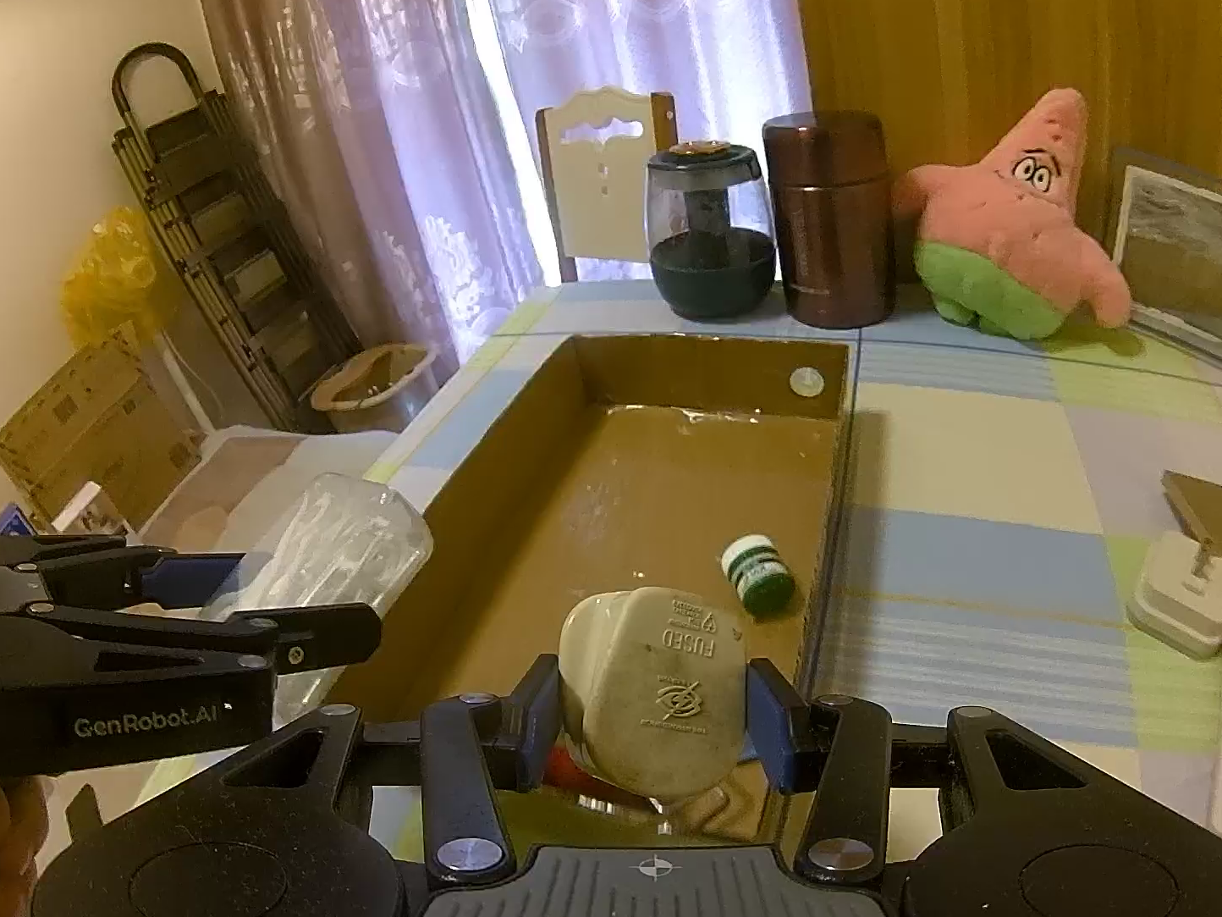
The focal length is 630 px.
**What distance is there between the small bottle at (762, 582) and the beige fused plug at (653, 665)?
[1] 11.6 cm
[2] 20.0 cm**
[2] 20.0 cm

**Which is nearer to us in this shot, the beige fused plug at (653, 665) or the small bottle at (762, 582)?
[1] the small bottle
[2] the beige fused plug**
[2] the beige fused plug

**Could you tell me how long the small bottle at (762, 582) is in the real world?
[1] 4.4 cm
[2] 9.6 cm**
[1] 4.4 cm

**Can I get the width of the small bottle at (762, 582)?
[1] 1.4 cm
[2] 2.8 cm
[3] 11.6 cm
[4] 5.8 cm**
[2] 2.8 cm

